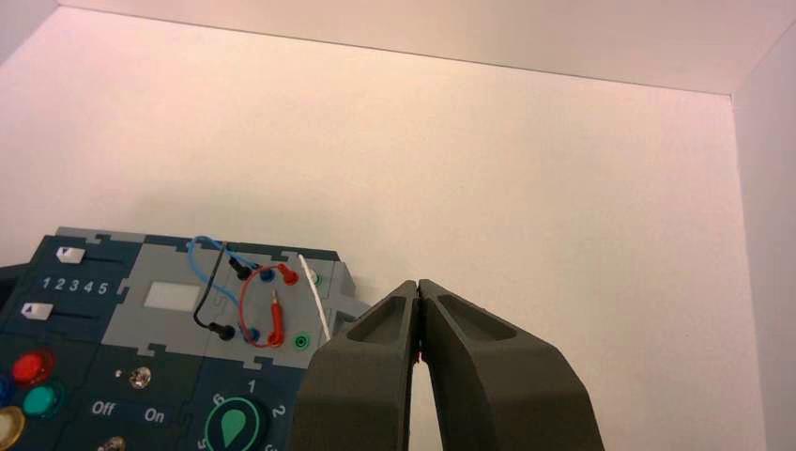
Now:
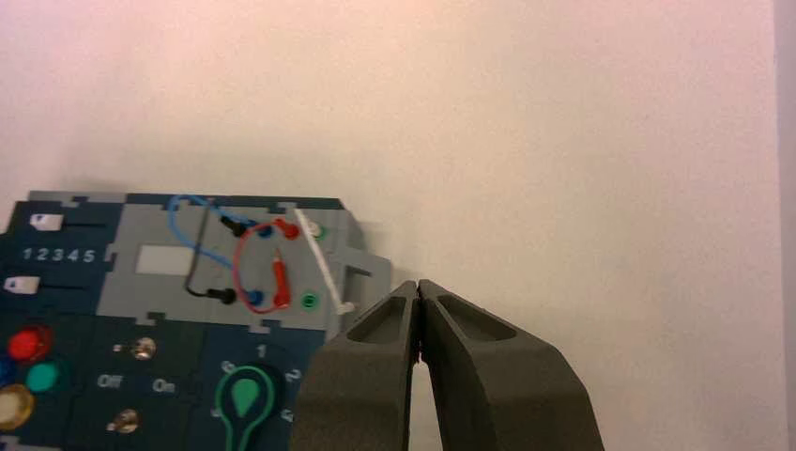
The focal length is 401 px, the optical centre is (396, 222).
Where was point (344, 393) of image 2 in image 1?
on the gripper
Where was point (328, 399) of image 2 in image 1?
on the gripper
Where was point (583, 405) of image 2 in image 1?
on the gripper
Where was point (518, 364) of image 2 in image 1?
on the gripper
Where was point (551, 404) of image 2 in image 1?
on the gripper
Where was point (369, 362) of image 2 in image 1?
on the gripper
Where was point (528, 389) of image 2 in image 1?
on the gripper
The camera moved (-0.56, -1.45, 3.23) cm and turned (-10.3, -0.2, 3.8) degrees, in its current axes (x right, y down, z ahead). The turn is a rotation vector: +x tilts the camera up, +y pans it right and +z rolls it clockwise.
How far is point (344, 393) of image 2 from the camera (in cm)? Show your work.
Same point in image 1: it moves with the camera, so can't triangulate
Estimated depth ≈ 7.0 cm
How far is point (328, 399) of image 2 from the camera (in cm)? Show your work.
Same point in image 1: it moves with the camera, so can't triangulate
Estimated depth ≈ 7.0 cm
